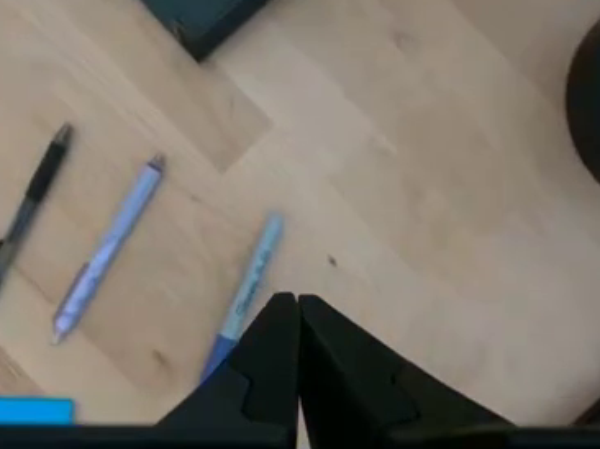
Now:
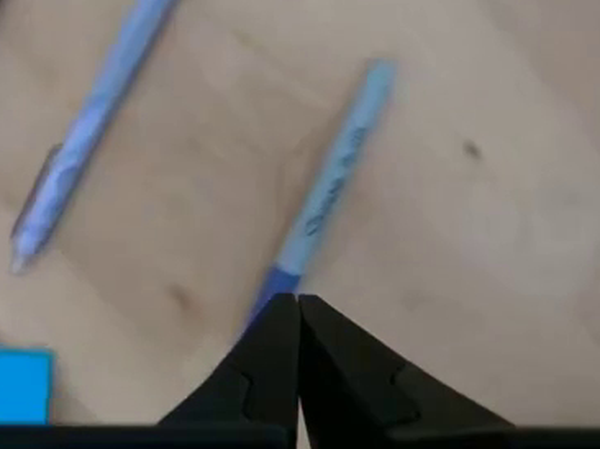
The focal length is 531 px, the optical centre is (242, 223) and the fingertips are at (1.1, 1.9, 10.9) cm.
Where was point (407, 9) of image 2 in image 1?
[289, 185]
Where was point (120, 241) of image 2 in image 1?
[122, 322]
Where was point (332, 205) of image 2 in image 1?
[252, 296]
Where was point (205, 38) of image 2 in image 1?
[176, 201]
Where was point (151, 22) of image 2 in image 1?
[146, 192]
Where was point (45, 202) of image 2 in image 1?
[76, 298]
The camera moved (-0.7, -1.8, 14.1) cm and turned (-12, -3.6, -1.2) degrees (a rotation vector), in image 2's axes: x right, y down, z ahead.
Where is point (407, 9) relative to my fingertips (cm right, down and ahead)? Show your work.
In image 1: (289, 185)
Lens distortion: small
Without the rotation = (289, 185) rotated by (12, 3.6, 1.2) degrees = (327, 70)
Parallax in x = 327 - 407 = -80 px
Pixels from centre = 327 - 242 = 85 px
Depth = (focal length · move right - pixels from centre · move ahead) / parallax = (531 · (-0.7) - 85 · 14.1) / (-80) = (-371.7 - 1198.5) / (-80) = -1570.2 / (-80) = 19.6 cm
Right of the camera = (x - centre x) · depth / focal length = (407 - 242) · 19.6 / 531 = 6.1 cm
Down from the camera = (y - centre y) · depth / focal length = (9 - 223) · 19.6 / 531 = -7.9 cm
From the fingertips = (right, down, depth) - fingertips = (6.1, -7.9, 19.6) - (1.1, 1.9, 10.9) = (5.0, -9.8, 8.7) cm
Would closing now pinch that exact spot? no
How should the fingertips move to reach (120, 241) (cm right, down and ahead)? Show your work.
In image 1: (122, 322)
Lens distortion: small
Without the rotation = (122, 322) rotated by (12, 3.6, 1.2) degrees = (158, 207)
Parallax in x = 158 - 120 = 38 px
Pixels from centre = 158 - 242 = -84 px
Depth = (focal length · move right - pixels from centre · move ahead) / parallax = (531 · (-0.7) - (-84) · 14.1) / 38 = (-371.7 - (-1184.4)) / 38 = 812.7 / 38 = 21.4 cm
Right of the camera = (x - centre x) · depth / focal length = (120 - 242) · 21.4 / 531 = -4.9 cm
Down from the camera = (y - centre y) · depth / focal length = (241 - 223) · 21.4 / 531 = 0.7 cm
From the fingertips = (right, down, depth) - fingertips = (-4.9, 0.7, 21.4) - (1.1, 1.9, 10.9) = (-6.0, -1.2, 10.5) cm
Would closing now pinch that exact spot? no
